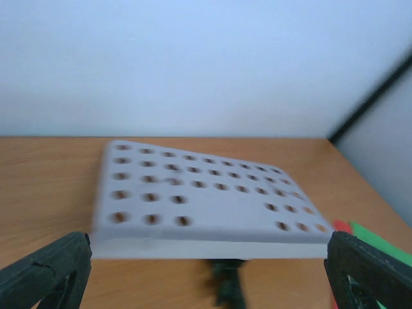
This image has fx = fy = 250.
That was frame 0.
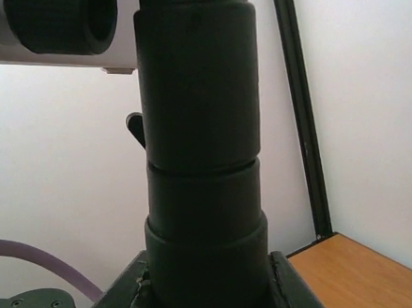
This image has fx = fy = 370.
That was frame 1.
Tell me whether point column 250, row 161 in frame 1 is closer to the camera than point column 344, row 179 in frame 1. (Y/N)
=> Y
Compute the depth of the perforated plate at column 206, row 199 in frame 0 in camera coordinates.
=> 0.385 metres
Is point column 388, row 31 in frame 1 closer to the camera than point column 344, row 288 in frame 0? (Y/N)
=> N
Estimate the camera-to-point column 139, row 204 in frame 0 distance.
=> 0.336 metres
